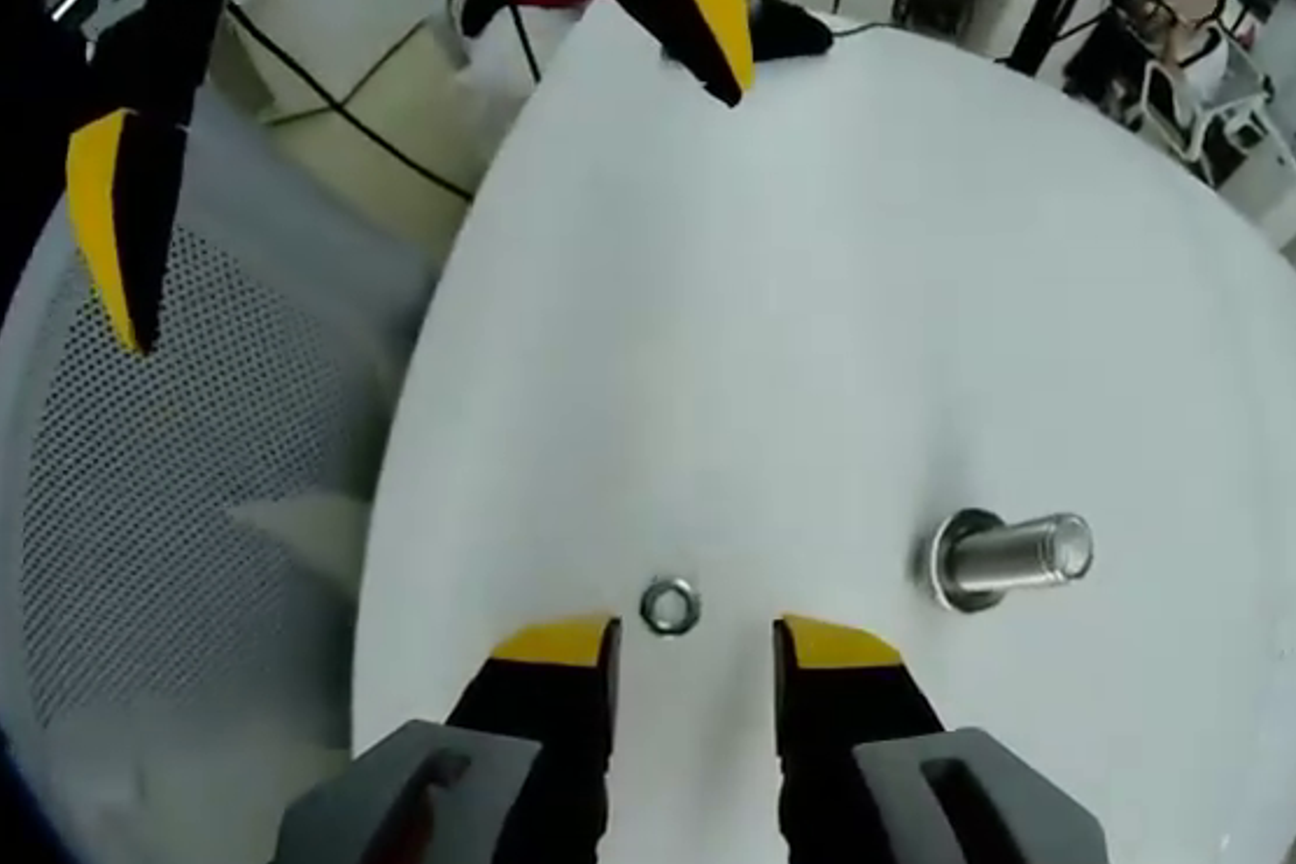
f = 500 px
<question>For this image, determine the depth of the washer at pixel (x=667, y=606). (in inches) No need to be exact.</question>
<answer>6 in.</answer>
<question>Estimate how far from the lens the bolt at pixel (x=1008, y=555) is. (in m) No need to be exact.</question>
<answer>0.11 m.</answer>
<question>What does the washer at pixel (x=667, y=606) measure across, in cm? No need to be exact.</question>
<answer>2 cm.</answer>
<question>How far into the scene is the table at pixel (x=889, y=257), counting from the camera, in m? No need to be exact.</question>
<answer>0.19 m.</answer>
